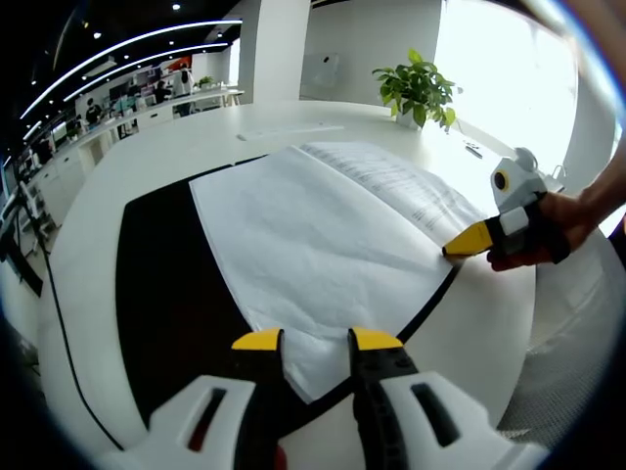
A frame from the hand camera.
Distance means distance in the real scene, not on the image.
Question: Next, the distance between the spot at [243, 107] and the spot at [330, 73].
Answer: 2.616 metres.

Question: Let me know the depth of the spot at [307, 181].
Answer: 0.254 metres.

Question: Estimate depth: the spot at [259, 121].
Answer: 0.516 metres.

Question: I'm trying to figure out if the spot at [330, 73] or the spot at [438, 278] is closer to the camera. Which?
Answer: The spot at [438, 278].

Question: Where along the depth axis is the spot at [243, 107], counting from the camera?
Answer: 0.753 metres.

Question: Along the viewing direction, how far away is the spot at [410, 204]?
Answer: 0.236 metres.

